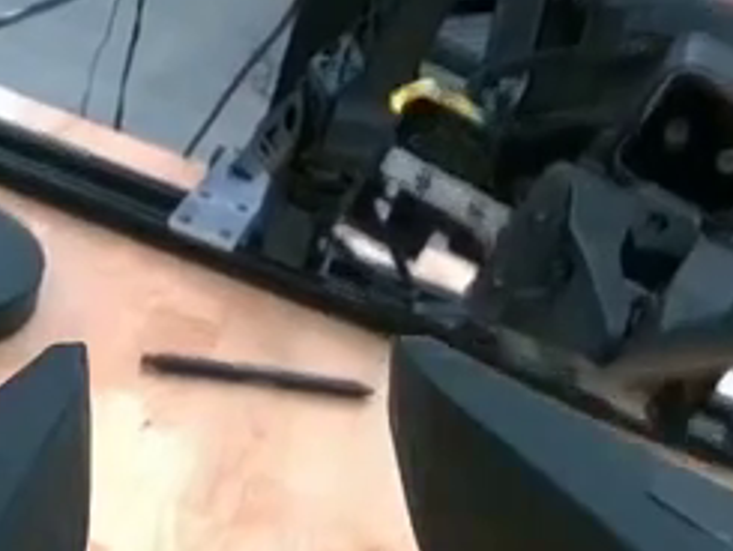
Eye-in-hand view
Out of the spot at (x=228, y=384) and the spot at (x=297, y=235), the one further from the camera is the spot at (x=297, y=235).
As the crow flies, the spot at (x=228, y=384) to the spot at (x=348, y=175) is 17.5 cm.
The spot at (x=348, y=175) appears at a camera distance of 66.3 cm.
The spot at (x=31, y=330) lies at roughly 53.8 cm from the camera.
